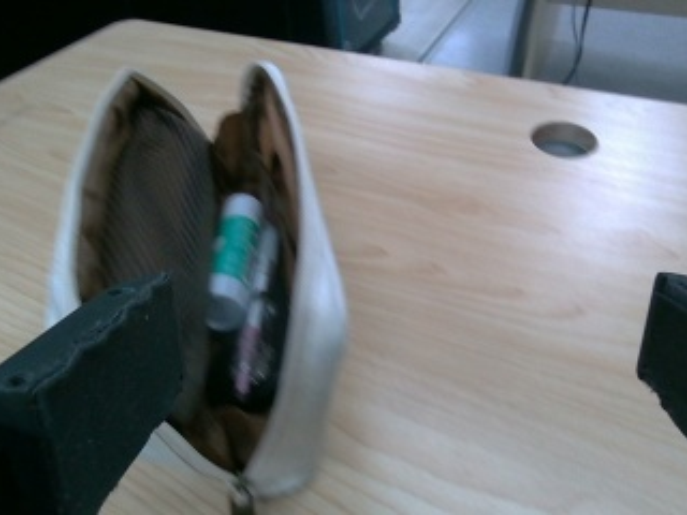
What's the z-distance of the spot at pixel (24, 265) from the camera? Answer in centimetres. 31.5 cm.
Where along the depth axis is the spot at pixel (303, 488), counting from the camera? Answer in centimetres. 20.3 cm.
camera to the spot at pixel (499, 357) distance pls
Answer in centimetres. 23.4 cm.
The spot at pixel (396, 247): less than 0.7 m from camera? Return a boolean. True
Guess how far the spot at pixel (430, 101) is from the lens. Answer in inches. 16.0 in.
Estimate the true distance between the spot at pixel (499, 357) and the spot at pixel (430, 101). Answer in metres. 0.256 m.
